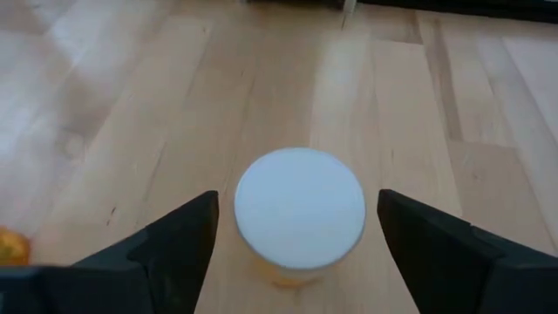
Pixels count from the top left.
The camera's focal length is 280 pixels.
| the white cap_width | 4.4 cm |
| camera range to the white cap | 9.8 cm |
